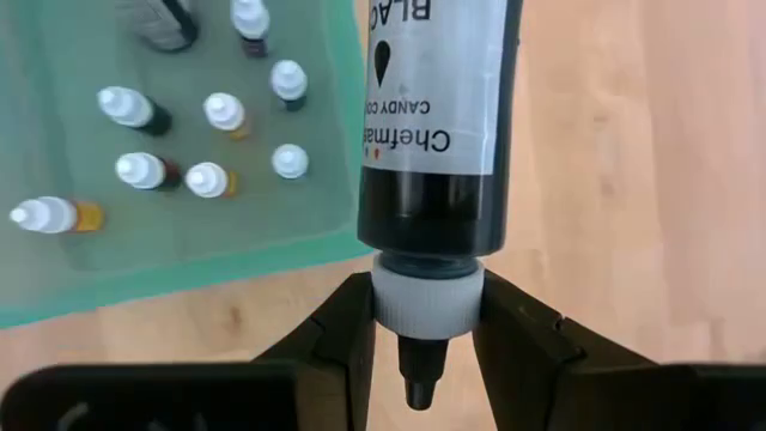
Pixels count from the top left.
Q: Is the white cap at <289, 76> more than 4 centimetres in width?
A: No
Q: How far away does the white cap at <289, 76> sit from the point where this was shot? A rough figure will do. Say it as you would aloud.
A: Nineteen centimetres
